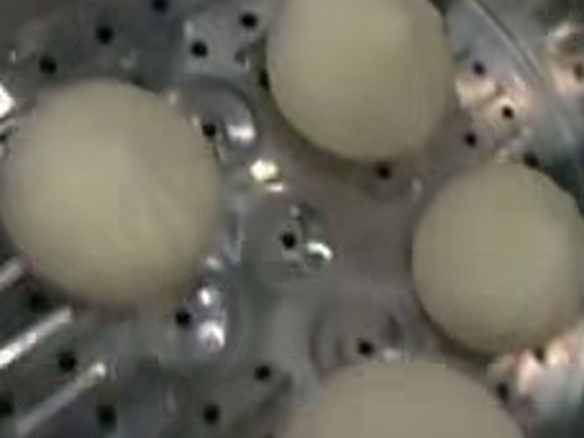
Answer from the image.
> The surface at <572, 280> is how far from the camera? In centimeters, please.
30.6 cm.
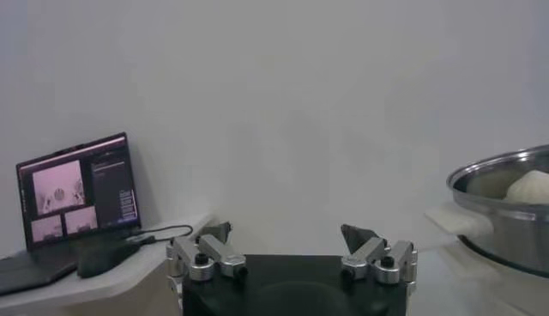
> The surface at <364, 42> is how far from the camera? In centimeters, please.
62.7 cm.
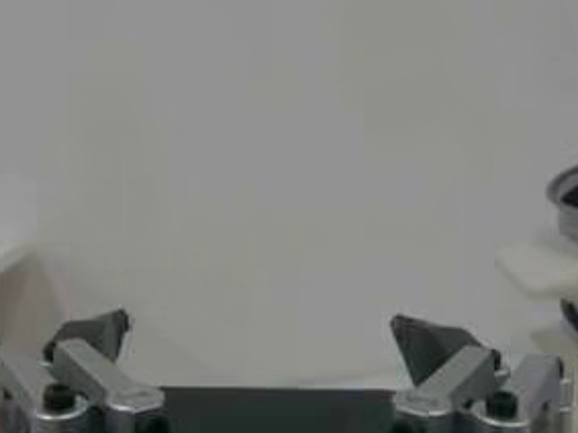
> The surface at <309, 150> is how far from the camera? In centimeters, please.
68.6 cm.
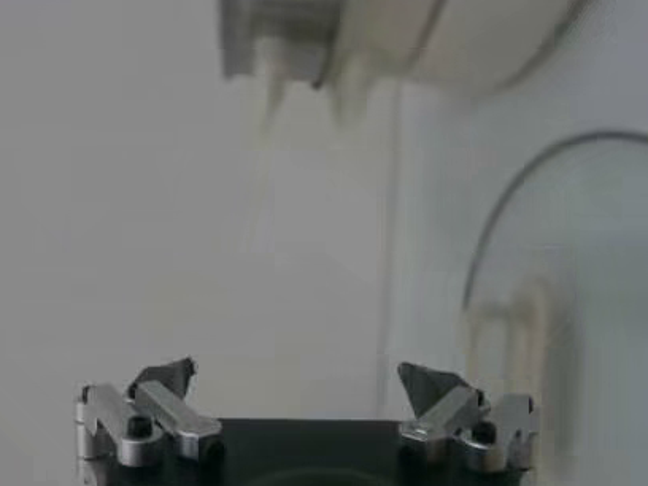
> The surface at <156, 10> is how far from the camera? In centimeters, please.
64.1 cm.
